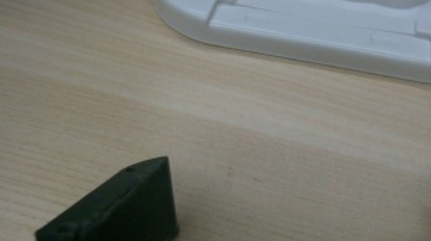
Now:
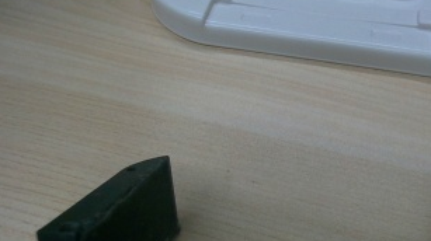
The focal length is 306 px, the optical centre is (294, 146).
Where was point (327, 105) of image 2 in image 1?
[327, 107]
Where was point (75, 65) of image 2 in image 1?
[75, 59]
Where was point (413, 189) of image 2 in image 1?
[409, 190]
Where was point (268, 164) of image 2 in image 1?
[270, 162]
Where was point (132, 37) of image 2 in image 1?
[134, 33]
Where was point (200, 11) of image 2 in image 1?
[204, 11]
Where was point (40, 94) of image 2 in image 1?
[39, 87]
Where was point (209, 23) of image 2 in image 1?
[213, 23]
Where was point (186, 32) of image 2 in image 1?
[189, 31]
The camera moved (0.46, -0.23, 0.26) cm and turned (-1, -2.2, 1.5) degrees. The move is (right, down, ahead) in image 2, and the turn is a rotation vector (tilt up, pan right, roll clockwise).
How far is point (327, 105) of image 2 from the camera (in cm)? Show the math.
Same point in image 1: (327, 107)
Lens distortion: small
Corrected for the turn = (327, 107) rotated by (1, 2.2, -1.5) degrees = (338, 100)
Parallax in x = 338 − 327 = 11 px
Pixels from centre = 338 − 294 = 44 px
Depth = (focal length × move right − pixels from centre × move ahead) / parallax = (306 × 0.46 − 44 × 0.26) / 11 = (140.76 − 11.44) / 11 = 129.32 / 11 = 11.8 cm
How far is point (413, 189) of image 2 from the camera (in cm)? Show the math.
Same point in image 1: (409, 190)
Lens distortion: small
Corrected for the turn = (409, 190) rotated by (1, 2.2, -1.5) degrees = (423, 182)
Parallax in x = 423 − 413 = 10 px
Pixels from centre = 423 − 294 = 129 px
Depth = (focal length × move right − pixels from centre × move ahead) / parallax = (306 × 0.46 − 129 × 0.26) / 10 = (140.76 − 33.54) / 10 = 107.22 / 10 = 10.7 cm
